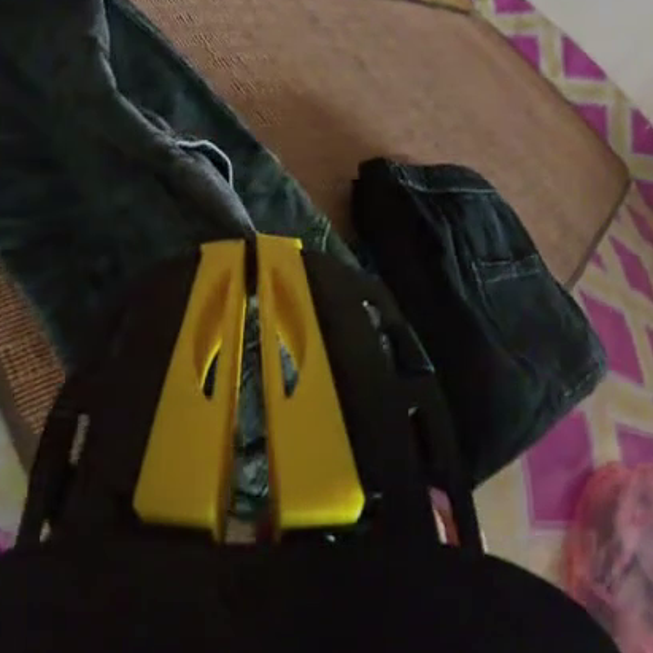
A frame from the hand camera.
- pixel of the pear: no pear in view
- distance from camera to pixel (502, 350): 17.0 in
- sensor-to-dark garment at (479, 310) distance: 18.0 in
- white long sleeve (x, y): not in view
